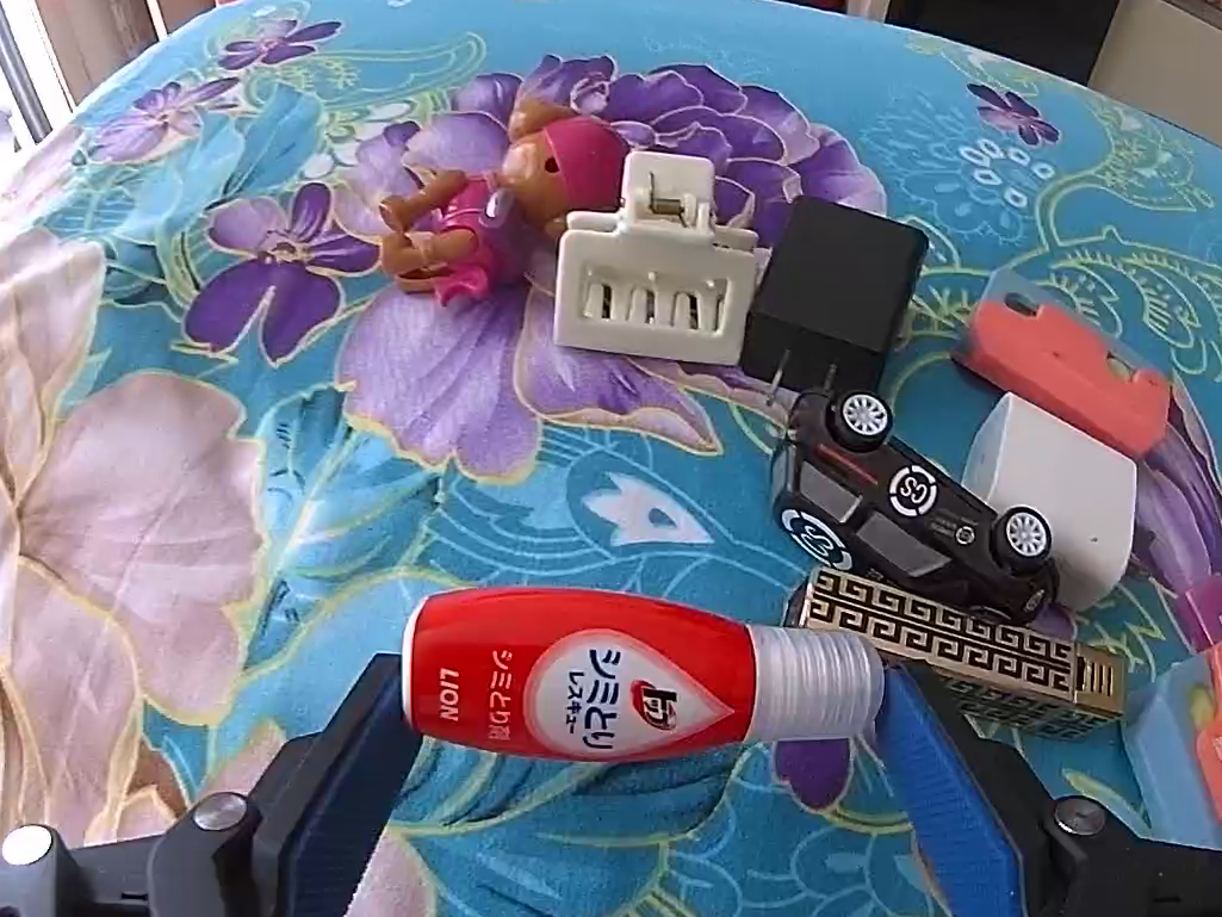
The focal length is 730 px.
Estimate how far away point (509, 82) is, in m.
0.272
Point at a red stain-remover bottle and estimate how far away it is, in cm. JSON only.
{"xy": [533, 673], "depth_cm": 10.1}
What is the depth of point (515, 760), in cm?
13.7
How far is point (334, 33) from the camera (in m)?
0.303
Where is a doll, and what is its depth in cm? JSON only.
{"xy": [559, 162], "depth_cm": 19.7}
